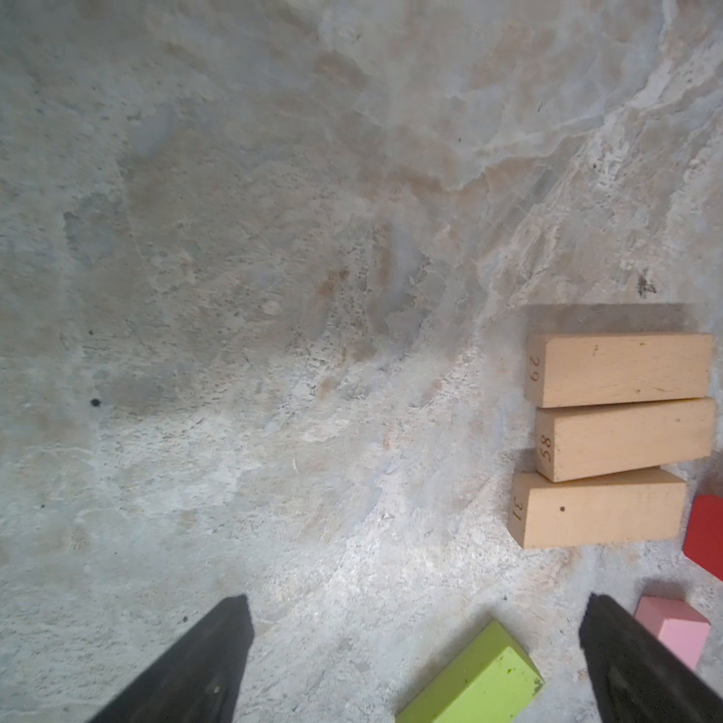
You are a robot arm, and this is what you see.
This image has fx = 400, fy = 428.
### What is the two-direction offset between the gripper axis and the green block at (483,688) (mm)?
right: 29 and down: 93

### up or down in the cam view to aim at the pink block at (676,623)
down

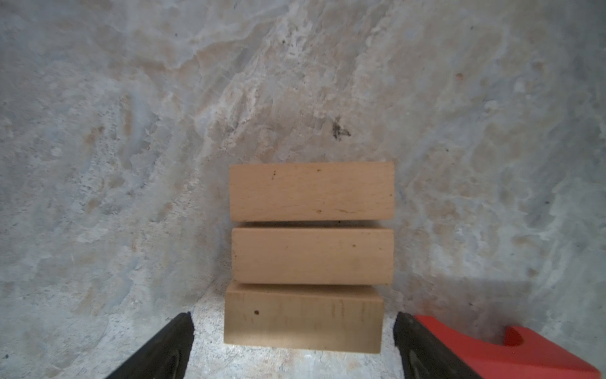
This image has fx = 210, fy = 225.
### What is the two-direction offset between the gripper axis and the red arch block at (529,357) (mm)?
right: 102 and down: 8

